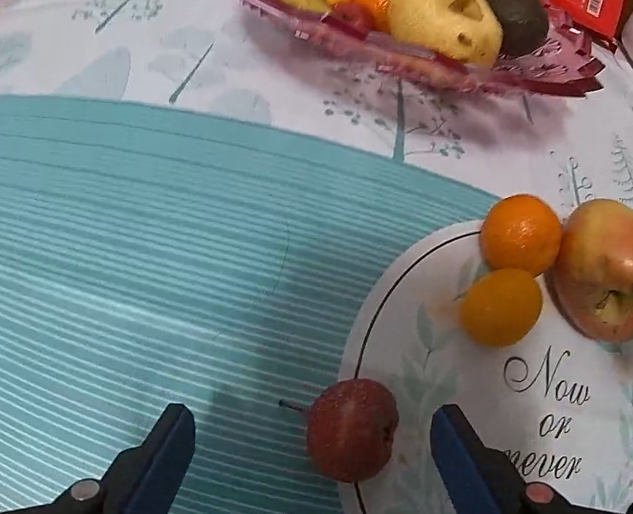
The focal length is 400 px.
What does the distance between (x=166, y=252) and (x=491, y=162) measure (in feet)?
0.608

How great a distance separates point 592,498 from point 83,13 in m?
0.475

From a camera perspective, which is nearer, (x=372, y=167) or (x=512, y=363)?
(x=512, y=363)

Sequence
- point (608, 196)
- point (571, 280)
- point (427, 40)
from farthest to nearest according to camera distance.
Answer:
point (608, 196) > point (427, 40) > point (571, 280)

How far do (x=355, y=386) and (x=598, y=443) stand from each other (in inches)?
5.72

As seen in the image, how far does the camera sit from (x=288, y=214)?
0.179m

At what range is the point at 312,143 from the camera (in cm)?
20.1

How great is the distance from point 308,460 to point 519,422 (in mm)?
96

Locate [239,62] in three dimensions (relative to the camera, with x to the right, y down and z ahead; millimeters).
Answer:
(-47, -123, 227)

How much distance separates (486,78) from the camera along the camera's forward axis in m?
0.146

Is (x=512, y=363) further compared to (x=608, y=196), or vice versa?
(x=608, y=196)

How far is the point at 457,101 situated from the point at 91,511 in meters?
0.277

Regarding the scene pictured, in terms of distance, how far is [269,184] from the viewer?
0.185 m

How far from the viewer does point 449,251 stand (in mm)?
184

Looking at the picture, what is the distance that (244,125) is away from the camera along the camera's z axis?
20.1cm

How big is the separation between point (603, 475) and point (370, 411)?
14.9cm

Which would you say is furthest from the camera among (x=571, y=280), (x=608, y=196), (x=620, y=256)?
(x=608, y=196)

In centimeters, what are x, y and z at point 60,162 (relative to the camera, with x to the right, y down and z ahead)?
(-13.2, -5.4, 17.6)

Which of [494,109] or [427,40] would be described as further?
[494,109]

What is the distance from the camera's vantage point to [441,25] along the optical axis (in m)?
0.184

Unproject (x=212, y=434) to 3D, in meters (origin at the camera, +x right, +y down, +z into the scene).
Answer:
(-0.038, 0.063, 0.131)

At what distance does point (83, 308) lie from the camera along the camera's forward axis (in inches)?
5.68

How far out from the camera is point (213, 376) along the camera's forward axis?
14.1cm
